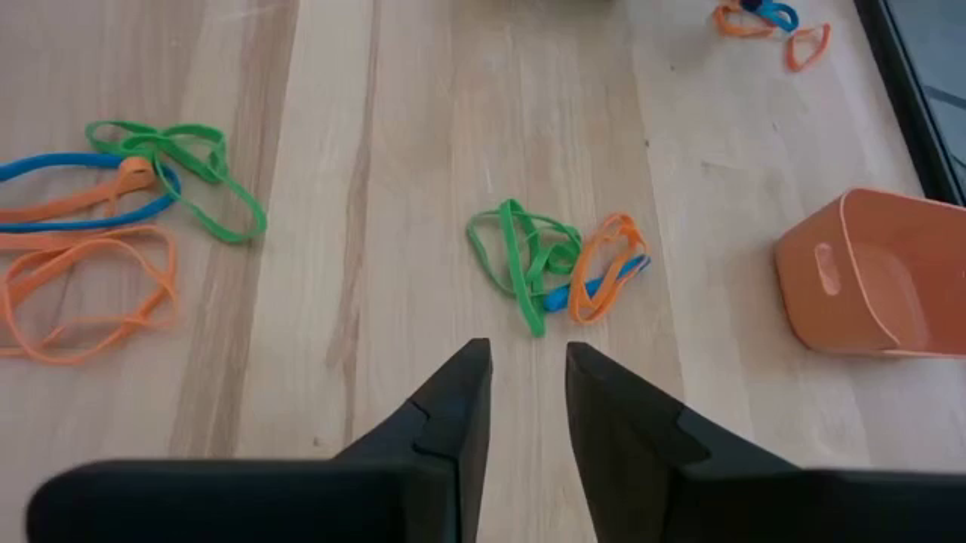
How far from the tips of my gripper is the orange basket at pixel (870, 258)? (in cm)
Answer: 38.8
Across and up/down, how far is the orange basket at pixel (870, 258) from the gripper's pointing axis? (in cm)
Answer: 28.4 right, 6.4 down
